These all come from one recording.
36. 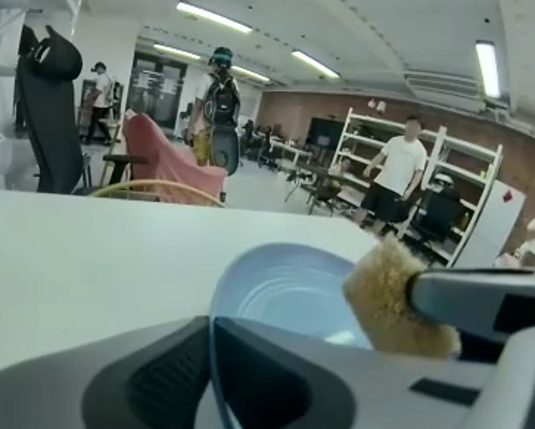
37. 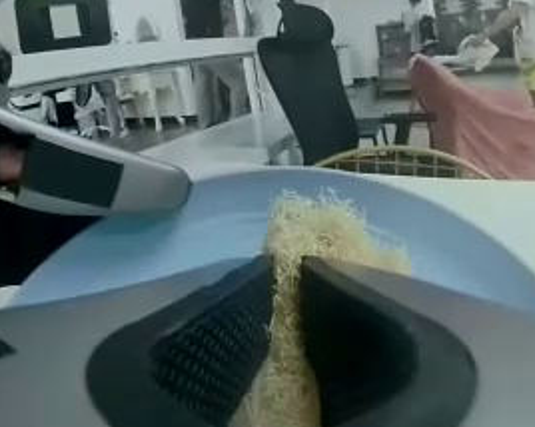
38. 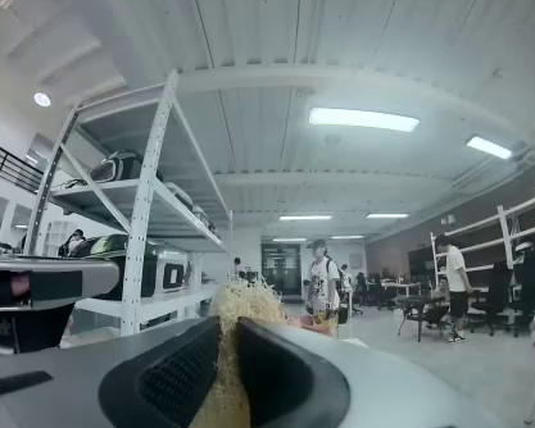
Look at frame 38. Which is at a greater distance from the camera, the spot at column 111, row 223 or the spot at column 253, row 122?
spot at column 253, row 122

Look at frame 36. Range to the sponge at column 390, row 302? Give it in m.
0.14

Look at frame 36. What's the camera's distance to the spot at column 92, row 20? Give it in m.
2.60

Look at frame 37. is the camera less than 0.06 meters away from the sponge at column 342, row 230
No.

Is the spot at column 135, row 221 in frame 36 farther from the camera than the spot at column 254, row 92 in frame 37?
No.

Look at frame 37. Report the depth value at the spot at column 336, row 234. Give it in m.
0.13

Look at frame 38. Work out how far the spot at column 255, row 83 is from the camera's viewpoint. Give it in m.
1.55

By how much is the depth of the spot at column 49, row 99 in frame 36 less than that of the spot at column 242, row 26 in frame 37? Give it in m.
1.23

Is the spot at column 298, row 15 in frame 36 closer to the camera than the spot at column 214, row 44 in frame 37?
No.

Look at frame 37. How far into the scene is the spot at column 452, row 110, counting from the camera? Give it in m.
1.12

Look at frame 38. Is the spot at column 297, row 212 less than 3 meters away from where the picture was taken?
No.

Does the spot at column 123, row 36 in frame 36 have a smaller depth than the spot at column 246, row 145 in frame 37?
No.

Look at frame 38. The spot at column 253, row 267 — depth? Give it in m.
5.88

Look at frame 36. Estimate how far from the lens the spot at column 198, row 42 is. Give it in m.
4.45

